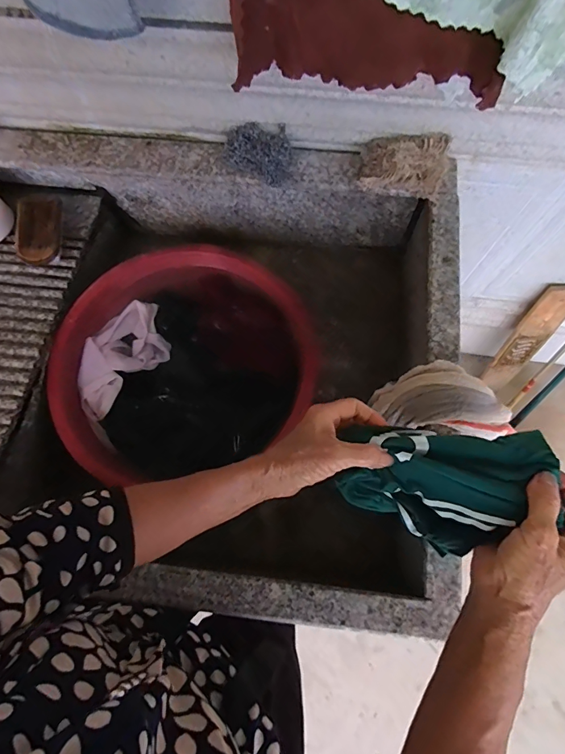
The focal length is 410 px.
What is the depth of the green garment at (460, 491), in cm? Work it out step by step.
Edge pixels: (340, 474), (560, 482)
Real size ≈ 20.0 cm
Size in pixels = sqrt((560 - 340)^2 + (482 - 474)^2) = 220 px
Distance from the camera = focal length * real size / size in pixels = 410 * 20.0 / 220 = 37.3 cm
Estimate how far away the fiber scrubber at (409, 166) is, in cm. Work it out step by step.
Edge pixels: (359, 166), (448, 166)
Real size ≈ 11.7 cm
Size in pixels = 448 - 359 = 89 px
Distance from the camera = focal length * real size / size in pixels = 410 * 11.7 / 89 = 53.9 cm
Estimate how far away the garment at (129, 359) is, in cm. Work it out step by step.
Edge pixels: (156, 305), (91, 421)
Real size ≈ 20.4 cm
Size in pixels = sqrt((156 - 91)^2 + (421 - 305)^2) = 133 px
Distance from the camera = focal length * real size / size in pixels = 410 * 20.4 / 133 = 62.9 cm
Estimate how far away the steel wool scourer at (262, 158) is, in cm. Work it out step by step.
Edge pixels: (223, 154), (292, 154)
Real size ≈ 9.4 cm
Size in pixels = 292 - 223 = 69 px
Distance from the camera = focal length * real size / size in pixels = 410 * 9.4 / 69 = 55.9 cm
